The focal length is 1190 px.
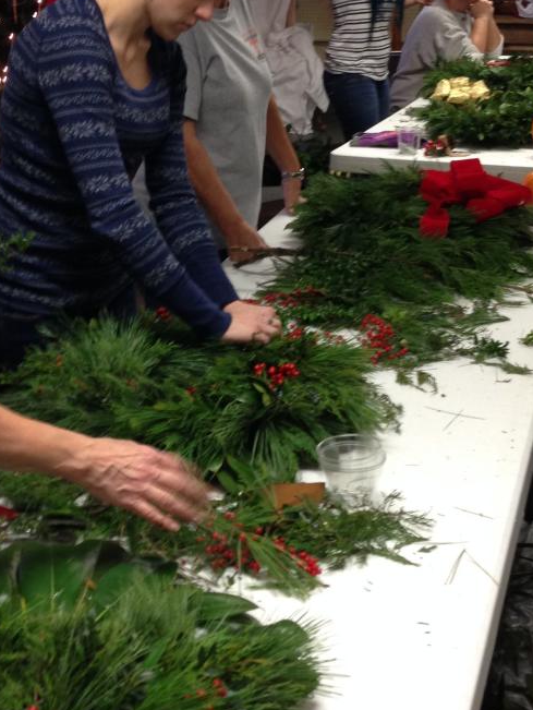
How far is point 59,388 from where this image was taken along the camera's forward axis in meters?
1.71

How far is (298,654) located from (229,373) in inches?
24.6

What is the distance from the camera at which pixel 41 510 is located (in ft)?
4.81

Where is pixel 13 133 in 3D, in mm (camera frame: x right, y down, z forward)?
(-405, -354, 1874)

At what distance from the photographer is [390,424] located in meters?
1.76

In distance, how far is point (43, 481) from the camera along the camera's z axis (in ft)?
4.90

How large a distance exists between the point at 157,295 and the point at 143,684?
0.87m

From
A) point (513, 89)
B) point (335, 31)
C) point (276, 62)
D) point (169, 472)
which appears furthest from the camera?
point (276, 62)

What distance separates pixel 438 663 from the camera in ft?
4.13

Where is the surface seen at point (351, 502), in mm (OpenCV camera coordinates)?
(106, 185, 1537)

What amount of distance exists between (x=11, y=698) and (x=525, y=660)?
70.8 inches

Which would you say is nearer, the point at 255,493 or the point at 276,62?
the point at 255,493

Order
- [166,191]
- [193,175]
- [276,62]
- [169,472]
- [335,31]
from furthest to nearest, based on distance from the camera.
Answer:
[276,62], [335,31], [193,175], [166,191], [169,472]

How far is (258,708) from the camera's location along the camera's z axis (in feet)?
3.54

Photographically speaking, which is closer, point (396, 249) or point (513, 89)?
point (396, 249)

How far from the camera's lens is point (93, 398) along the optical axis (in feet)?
5.55

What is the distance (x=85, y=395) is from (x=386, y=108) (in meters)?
3.88

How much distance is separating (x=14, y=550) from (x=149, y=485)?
0.16 meters

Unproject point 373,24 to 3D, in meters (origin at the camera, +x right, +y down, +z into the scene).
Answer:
(0.45, -1.37, 4.94)

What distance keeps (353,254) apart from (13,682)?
1.49 m

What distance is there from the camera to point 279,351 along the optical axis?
179 cm

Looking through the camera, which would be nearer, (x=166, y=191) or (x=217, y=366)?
(x=217, y=366)

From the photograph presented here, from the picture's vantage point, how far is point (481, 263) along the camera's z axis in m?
2.42
